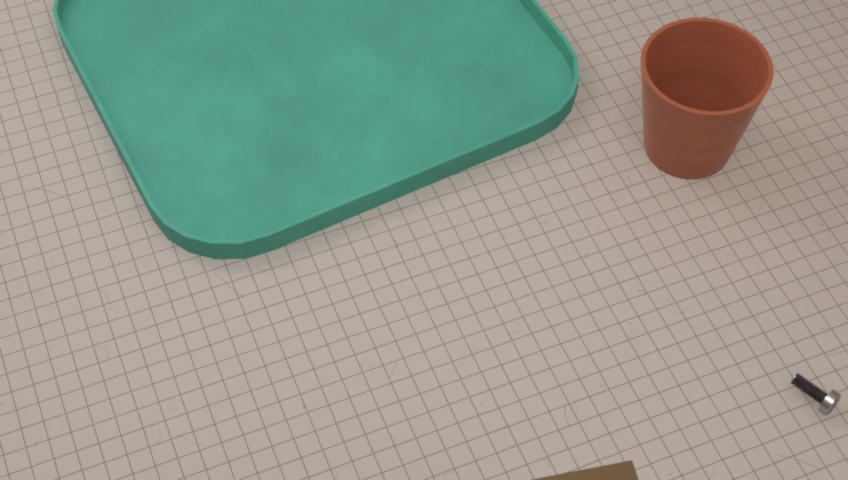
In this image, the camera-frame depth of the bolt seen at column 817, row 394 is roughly 79.0 centimetres.
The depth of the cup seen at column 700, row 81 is 90.2 centimetres.
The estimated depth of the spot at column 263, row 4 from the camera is 98.1 centimetres.
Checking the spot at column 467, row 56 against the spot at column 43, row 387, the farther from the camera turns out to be the spot at column 467, row 56.
